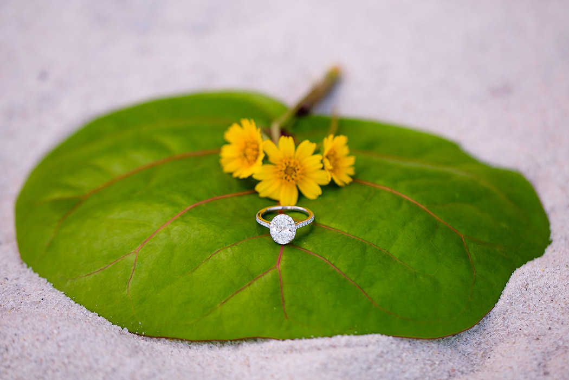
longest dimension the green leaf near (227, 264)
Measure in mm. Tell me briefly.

About 187 millimetres, I think.

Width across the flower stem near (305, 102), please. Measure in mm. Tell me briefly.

Something like 7 millimetres.

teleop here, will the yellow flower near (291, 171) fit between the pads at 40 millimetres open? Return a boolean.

true

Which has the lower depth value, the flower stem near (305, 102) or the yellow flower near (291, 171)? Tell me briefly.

Looks like the yellow flower.

